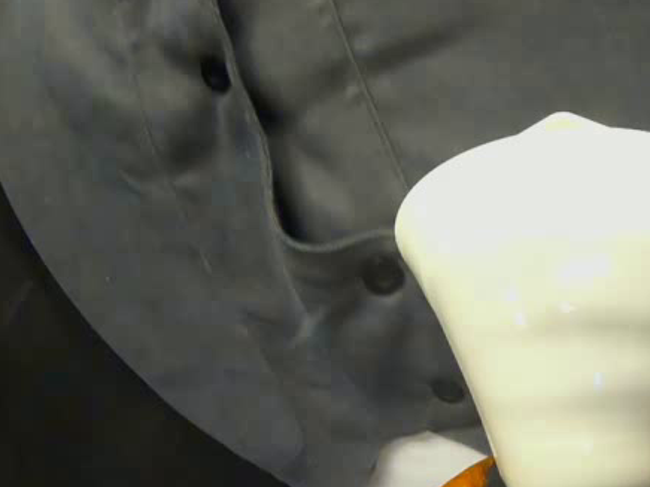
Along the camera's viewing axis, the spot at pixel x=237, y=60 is 18 cm out.
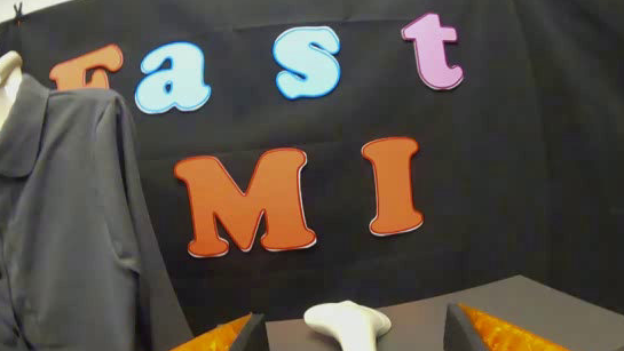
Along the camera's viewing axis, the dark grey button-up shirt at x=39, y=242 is 39 cm out.
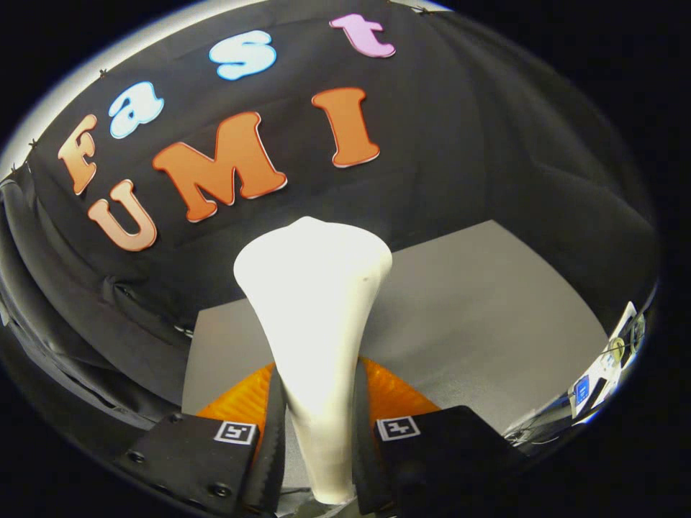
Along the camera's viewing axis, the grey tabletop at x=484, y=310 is 30 cm out.
